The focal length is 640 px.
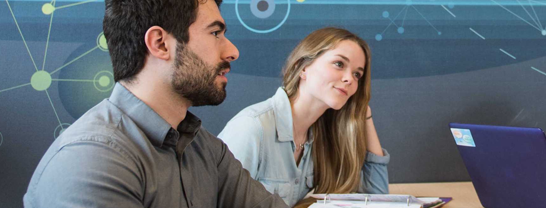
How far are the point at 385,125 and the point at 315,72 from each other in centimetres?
48

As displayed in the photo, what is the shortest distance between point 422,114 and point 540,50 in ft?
1.87

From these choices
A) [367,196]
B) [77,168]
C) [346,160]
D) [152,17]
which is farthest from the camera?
[346,160]

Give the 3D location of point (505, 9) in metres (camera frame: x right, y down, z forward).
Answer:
(0.96, -0.39, 2.54)

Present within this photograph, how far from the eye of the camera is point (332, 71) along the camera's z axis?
7.24 ft

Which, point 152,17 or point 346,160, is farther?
point 346,160

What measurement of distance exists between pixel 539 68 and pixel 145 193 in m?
1.88

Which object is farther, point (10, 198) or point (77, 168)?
point (10, 198)

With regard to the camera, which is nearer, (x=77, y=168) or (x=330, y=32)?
(x=77, y=168)

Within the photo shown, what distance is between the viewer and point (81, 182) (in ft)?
3.67

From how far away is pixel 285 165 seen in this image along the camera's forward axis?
6.91 ft

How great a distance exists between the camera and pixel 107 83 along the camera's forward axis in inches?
102

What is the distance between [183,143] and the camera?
1.44m

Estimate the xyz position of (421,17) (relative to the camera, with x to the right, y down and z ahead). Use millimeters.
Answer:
(606, -353, 2560)

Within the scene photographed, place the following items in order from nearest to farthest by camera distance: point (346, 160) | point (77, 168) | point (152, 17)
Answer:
point (77, 168) < point (152, 17) < point (346, 160)

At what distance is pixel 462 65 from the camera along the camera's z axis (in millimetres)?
2553

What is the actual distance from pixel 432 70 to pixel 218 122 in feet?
2.89

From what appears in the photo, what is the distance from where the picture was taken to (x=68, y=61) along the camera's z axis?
102 inches

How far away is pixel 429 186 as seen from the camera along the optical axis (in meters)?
2.42

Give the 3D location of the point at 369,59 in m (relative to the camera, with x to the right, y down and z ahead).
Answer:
(0.36, -0.17, 2.33)

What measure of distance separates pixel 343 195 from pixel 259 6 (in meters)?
0.95

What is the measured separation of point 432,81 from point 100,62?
129 cm

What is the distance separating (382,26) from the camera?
2.57m
